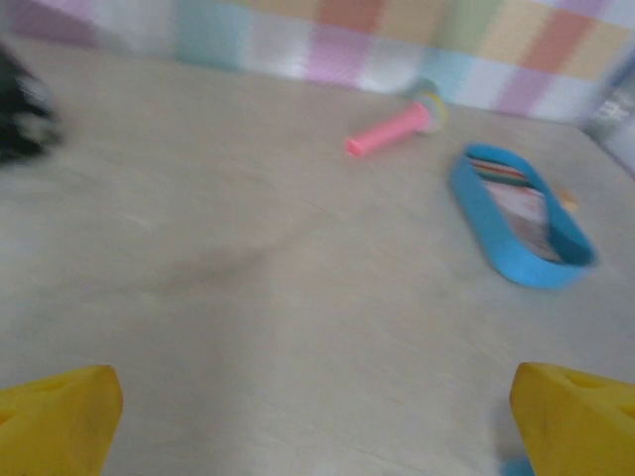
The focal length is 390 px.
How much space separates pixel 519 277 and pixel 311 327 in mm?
218

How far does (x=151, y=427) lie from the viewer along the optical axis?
221 millimetres

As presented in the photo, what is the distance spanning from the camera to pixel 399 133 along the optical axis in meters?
0.493

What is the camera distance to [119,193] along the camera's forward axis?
331mm

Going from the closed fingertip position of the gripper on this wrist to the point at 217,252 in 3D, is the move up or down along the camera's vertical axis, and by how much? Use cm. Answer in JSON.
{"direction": "up", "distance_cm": 2.5}

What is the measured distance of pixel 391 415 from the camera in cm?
26.5

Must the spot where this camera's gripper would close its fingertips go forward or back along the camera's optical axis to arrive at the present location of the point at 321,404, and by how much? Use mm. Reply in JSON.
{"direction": "forward", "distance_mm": 164}

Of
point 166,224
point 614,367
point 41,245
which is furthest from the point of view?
point 614,367

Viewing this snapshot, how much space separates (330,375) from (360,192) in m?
0.212

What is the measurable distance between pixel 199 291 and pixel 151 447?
0.108 m

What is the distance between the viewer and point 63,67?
43.1cm

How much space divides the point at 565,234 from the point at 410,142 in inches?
8.60

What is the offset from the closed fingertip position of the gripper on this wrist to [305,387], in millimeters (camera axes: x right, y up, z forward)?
(-5, -64, 169)

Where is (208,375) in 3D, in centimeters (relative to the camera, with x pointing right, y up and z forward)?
(-6.6, -8.8, 25.0)

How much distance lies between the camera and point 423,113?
20.01 inches

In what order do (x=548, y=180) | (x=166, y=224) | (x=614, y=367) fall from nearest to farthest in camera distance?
(x=166, y=224) < (x=614, y=367) < (x=548, y=180)

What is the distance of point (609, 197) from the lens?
1.905ft

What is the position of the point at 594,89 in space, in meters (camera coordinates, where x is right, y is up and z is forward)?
(0.515, 0.273, 0.702)

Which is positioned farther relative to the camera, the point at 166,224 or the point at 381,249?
the point at 381,249

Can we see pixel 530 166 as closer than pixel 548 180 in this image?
Yes

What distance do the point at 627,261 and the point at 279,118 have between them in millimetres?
463

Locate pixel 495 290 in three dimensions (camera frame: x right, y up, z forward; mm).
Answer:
(178, -49, 376)

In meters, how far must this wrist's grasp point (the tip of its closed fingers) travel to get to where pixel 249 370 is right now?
0.180

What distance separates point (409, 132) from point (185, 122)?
27.9cm

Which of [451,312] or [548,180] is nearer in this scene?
[451,312]

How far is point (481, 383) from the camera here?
0.986 ft

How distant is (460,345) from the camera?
32.0 cm
